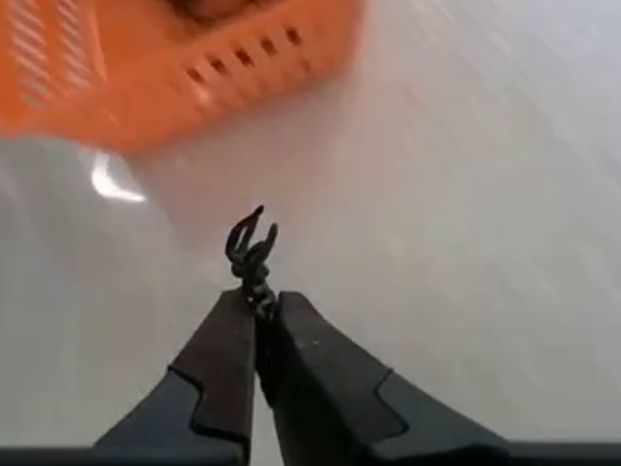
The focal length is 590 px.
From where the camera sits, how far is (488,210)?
6.71 inches

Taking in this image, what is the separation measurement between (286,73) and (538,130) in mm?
72

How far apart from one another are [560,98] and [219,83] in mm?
95

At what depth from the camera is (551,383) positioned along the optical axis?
0.157 m

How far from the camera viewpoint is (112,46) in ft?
0.670

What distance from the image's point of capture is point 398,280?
170 millimetres

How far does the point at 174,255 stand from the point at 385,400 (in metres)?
0.126

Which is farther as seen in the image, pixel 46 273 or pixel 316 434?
pixel 46 273

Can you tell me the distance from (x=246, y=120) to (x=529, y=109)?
0.273ft

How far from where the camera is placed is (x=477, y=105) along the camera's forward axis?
178 millimetres

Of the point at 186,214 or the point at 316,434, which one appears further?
the point at 186,214

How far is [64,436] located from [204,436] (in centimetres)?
14.2

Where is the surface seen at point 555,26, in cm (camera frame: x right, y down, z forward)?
(6.9, -5.9, 18.0)

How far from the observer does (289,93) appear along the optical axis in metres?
0.190

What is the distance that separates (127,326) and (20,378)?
43 mm

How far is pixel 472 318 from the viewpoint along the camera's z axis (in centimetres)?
16.4

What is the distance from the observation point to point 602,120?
17.1 cm

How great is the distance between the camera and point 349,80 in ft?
0.617

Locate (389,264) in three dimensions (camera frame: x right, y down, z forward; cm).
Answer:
(2.1, 0.9, 17.2)

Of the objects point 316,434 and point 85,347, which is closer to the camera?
point 316,434

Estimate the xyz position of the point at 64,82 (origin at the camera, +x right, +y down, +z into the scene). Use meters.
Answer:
(-0.080, -0.049, 0.182)
